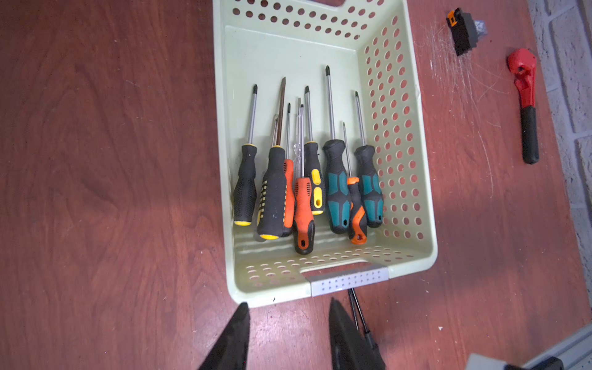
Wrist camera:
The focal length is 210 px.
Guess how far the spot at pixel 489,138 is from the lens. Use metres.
roughly 0.387 metres

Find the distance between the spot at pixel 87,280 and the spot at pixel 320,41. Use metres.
roughly 0.374 metres

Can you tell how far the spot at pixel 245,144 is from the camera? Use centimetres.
roughly 23.5 centimetres

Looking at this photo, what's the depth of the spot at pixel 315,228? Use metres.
roughly 0.265 metres

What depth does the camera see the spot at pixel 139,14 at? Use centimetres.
roughly 23.3 centimetres

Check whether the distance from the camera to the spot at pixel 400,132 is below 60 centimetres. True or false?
true

